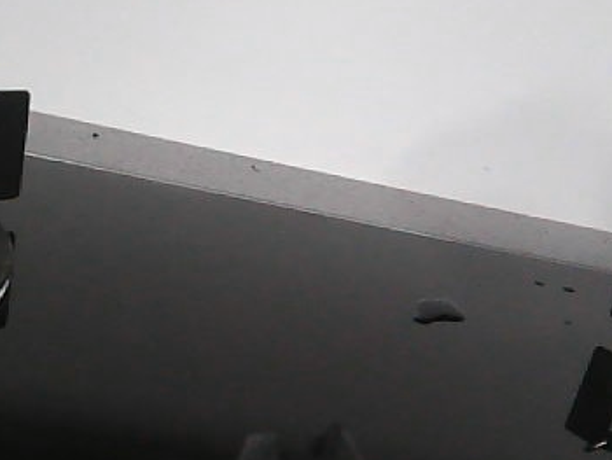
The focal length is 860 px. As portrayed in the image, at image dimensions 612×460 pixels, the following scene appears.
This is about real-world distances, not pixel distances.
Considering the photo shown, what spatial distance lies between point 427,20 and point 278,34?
0.093 metres

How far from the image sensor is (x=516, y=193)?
1.933 feet

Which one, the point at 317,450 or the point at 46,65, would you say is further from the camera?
the point at 46,65

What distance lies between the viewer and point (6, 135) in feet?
1.184

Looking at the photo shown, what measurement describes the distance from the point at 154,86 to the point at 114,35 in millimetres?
38

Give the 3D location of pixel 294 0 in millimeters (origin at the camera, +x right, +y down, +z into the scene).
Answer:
(-7, -140, 533)

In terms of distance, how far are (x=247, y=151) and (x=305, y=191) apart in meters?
0.063

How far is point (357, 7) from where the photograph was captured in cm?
53.7

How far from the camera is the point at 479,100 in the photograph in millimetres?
564

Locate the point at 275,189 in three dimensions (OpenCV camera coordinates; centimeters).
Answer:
(-1.8, -2.4, 51.5)

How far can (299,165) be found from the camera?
57.3 cm

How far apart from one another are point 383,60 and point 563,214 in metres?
0.167

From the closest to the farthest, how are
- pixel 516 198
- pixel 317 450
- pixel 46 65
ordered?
pixel 317 450 < pixel 46 65 < pixel 516 198

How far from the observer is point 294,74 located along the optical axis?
550 mm

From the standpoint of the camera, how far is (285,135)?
56.4 centimetres

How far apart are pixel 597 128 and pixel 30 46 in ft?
1.201

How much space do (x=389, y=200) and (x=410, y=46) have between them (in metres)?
0.098

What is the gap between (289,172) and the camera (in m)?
0.556

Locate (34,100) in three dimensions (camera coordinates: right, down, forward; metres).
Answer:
(-0.171, -0.081, 0.545)

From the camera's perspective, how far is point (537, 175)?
58.5 cm

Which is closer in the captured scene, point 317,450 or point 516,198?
point 317,450

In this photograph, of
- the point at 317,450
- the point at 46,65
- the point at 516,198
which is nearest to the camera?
the point at 317,450

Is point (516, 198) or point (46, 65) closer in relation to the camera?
point (46, 65)
